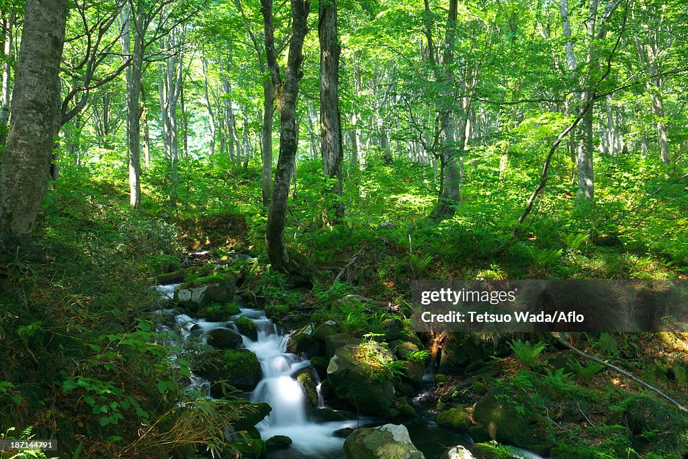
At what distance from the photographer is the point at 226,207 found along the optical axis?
14039 mm

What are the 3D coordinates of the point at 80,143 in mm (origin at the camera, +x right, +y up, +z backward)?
(-10788, 3518, -16625)

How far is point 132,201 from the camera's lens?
43.2ft

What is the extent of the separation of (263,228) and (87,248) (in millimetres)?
6896

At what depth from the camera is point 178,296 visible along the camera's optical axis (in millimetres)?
8844

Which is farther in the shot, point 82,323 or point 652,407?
point 652,407

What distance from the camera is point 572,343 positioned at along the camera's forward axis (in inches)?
307

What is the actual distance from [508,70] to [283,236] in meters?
9.28

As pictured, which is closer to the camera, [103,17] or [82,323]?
[82,323]

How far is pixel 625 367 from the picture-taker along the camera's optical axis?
7.32 m

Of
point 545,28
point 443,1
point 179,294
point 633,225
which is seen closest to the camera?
point 179,294

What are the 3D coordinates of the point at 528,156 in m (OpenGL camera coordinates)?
(6.26, 2.49, -13.80)

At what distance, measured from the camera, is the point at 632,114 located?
1344 inches

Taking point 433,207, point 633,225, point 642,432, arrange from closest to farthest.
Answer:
point 642,432 < point 633,225 < point 433,207

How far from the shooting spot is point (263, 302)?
9469mm

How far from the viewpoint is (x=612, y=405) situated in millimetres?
6160

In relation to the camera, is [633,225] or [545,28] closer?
[633,225]

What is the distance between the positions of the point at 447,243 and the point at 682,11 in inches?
526

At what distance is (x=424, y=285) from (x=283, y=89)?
17.0 feet

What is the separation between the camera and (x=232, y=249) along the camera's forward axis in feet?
42.8

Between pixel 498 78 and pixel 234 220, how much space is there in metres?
20.3

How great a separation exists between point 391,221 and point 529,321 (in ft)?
17.1

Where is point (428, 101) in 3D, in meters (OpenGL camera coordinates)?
(2.33, 3.55, -11.24)
